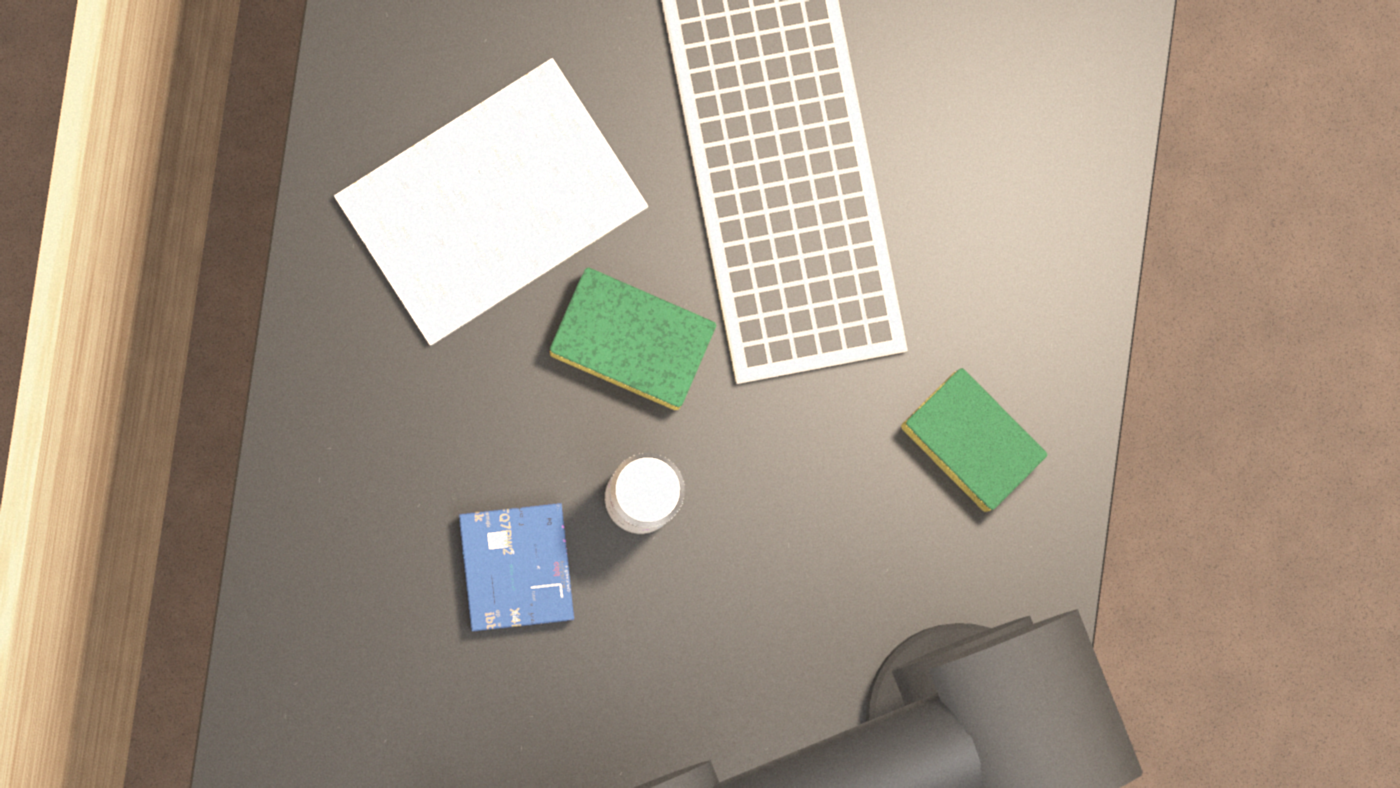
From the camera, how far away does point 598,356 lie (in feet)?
9.29

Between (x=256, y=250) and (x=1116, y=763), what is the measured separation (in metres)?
1.48

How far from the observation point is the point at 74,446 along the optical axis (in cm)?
285.7

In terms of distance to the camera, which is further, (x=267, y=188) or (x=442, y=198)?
(x=267, y=188)

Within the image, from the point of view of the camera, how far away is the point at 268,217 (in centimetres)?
368.7

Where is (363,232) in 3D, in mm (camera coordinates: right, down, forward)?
(-250, -120, 2854)

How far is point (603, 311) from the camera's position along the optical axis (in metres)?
2.83

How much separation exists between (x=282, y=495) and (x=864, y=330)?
45.0 centimetres

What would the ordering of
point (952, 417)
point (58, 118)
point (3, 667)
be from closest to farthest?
point (3, 667) < point (952, 417) < point (58, 118)

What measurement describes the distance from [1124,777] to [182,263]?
134.6 centimetres

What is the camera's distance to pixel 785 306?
2.87 metres

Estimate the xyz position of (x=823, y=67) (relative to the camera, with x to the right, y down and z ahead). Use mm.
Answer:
(93, -245, 2877)

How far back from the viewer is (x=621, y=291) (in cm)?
283.5

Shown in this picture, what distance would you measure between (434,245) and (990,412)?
16.98 inches

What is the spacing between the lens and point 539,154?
9.400ft

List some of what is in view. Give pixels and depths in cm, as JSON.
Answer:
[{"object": "box", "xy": [516, 567], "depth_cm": 282.9}, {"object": "keyboard", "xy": [784, 184], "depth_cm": 286.9}]

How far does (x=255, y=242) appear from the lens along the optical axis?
12.087 ft

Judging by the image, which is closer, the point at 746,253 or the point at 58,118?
the point at 746,253
